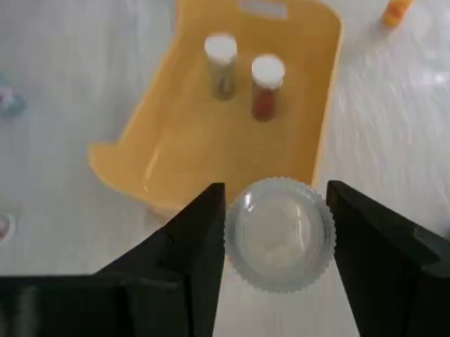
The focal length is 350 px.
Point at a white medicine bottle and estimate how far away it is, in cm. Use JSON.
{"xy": [278, 233], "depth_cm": 8.8}
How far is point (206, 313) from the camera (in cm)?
7.6
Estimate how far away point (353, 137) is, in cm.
31.9
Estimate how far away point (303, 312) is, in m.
0.246
